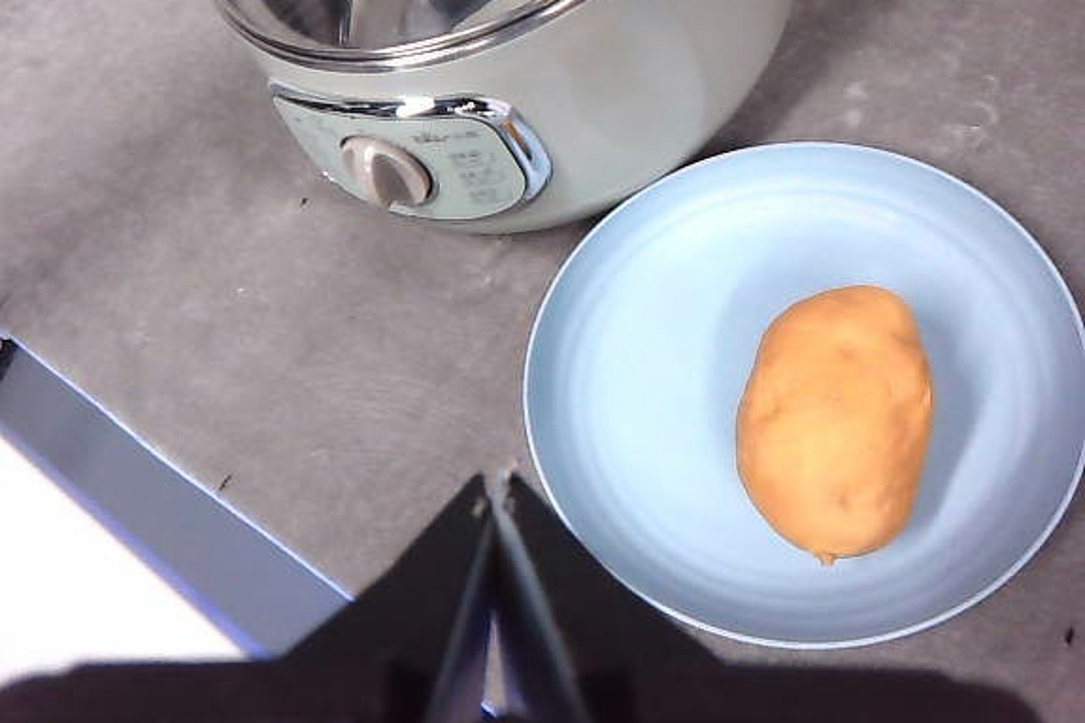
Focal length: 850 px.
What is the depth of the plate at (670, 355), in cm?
33.3
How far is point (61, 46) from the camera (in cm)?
61.3
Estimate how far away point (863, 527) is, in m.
0.275
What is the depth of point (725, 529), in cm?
32.6
